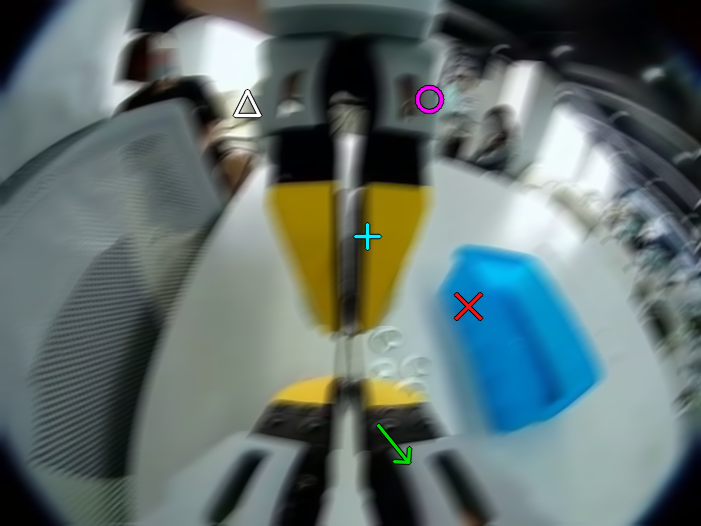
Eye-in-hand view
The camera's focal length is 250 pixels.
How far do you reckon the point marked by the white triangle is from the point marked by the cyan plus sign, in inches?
181.2

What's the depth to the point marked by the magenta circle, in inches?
3.0

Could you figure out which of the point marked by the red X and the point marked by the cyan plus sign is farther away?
point marked by the red X

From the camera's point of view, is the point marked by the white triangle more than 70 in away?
Yep.

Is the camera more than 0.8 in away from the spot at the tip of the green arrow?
Yep.

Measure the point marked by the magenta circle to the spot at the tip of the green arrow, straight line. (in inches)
4.7

